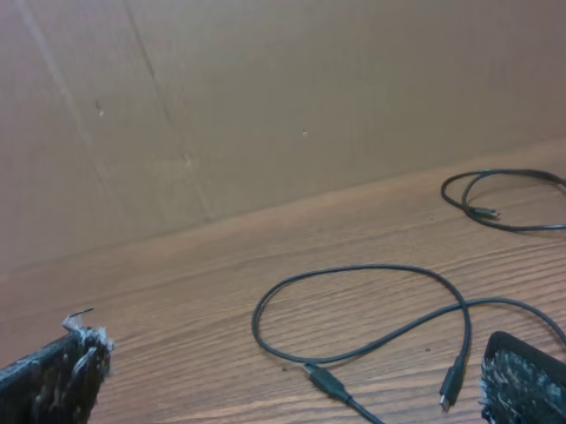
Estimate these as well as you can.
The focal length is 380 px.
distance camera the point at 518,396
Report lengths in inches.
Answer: 3.1 in.
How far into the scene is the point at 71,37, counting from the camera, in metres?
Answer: 0.541 m.
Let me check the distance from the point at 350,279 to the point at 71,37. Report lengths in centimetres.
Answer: 50.3 cm.
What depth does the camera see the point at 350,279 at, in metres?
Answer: 0.410 m.
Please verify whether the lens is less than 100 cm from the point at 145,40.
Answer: Yes.
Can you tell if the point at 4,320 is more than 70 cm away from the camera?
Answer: No.
